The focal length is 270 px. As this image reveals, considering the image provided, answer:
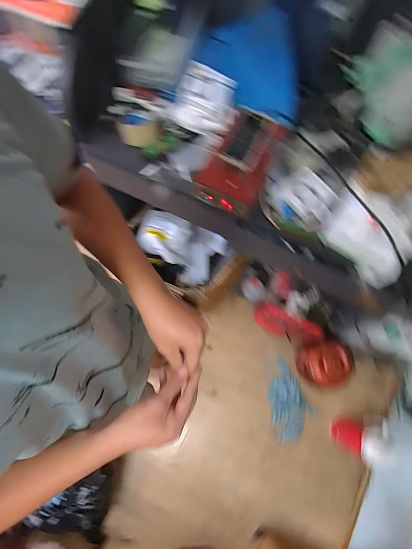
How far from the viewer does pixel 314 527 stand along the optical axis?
3.565 feet

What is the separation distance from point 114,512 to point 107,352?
4.361ft

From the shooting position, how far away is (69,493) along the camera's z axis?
3.057 ft

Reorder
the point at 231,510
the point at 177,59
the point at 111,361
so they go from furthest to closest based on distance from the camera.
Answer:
the point at 231,510
the point at 177,59
the point at 111,361

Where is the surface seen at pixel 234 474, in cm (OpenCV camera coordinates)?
(13.7, 97.1, 117.1)

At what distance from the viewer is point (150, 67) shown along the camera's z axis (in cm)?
78.9

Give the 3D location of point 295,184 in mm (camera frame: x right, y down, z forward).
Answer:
(239, -229, 748)

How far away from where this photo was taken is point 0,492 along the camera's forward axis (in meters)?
0.298

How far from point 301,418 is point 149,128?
1.346 metres

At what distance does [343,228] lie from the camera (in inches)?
26.65

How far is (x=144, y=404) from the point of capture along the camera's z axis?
14.00 inches

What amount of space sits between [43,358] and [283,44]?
0.862 meters

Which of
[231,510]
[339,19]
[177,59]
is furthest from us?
[231,510]

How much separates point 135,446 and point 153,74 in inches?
35.17

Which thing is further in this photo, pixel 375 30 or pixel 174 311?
pixel 375 30

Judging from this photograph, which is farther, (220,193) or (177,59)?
(177,59)

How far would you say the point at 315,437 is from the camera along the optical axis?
1.251m

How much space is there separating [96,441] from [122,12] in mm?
1006

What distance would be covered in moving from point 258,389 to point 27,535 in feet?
3.580

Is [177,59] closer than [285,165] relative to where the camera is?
No

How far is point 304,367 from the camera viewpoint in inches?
49.11

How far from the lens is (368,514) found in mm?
1288

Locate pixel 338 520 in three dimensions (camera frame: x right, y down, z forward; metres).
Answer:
(0.599, 1.113, 1.068)
